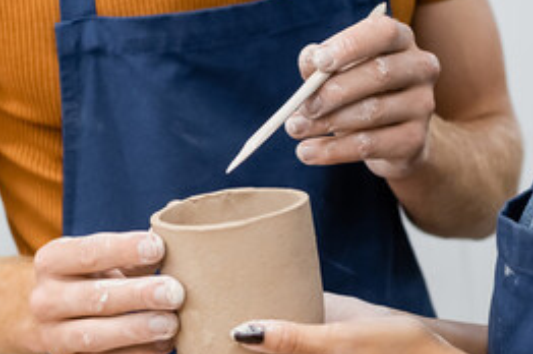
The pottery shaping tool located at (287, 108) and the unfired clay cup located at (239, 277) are 9.9cm apart.
